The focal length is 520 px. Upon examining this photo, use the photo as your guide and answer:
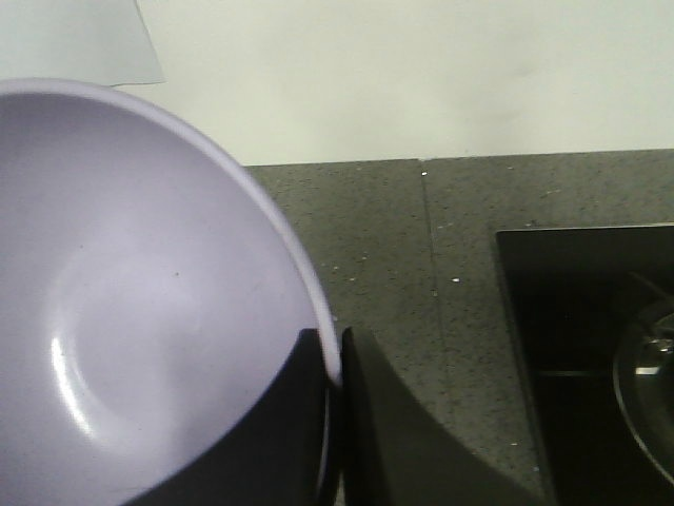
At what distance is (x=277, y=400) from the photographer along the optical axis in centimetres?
8.5

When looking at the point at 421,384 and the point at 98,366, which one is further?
the point at 421,384

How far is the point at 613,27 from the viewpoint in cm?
43.7

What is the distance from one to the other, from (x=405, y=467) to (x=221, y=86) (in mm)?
473

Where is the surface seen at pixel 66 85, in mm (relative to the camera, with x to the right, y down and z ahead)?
(-59, -33, 115)

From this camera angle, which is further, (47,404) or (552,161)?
(552,161)

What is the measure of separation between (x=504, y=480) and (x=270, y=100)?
47.4 centimetres

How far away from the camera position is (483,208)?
0.508 m

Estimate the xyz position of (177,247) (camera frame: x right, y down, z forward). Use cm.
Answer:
(-4.6, 0.3, 15.2)

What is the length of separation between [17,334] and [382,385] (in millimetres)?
124

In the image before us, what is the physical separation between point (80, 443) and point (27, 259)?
0.057 m

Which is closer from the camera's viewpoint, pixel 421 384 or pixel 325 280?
pixel 421 384

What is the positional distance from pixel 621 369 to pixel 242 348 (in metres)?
0.341

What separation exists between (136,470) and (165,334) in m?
0.040

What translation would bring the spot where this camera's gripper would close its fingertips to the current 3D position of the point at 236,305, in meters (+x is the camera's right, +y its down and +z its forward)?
(-0.029, -0.010, 0.030)

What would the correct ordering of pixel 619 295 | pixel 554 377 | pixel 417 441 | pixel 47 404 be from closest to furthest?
pixel 417 441 < pixel 47 404 < pixel 554 377 < pixel 619 295

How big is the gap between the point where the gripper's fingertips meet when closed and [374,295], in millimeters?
341

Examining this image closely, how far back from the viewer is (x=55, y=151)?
0.135 m

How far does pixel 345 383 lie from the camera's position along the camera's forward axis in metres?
0.099

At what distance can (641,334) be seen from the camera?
0.398 meters

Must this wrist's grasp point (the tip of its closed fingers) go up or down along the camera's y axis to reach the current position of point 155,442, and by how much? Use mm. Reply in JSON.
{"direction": "down", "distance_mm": 32}

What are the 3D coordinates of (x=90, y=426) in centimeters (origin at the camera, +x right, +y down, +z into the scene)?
(-7.5, 5.8, 16.0)

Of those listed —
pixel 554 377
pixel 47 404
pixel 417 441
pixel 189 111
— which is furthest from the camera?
pixel 189 111

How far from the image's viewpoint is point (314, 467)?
68 mm

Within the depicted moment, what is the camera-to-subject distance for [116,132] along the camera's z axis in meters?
0.130

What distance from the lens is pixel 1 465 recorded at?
14.8cm

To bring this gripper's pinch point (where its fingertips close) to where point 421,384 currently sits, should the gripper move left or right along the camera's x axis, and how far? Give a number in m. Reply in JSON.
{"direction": "right", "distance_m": 0.065}
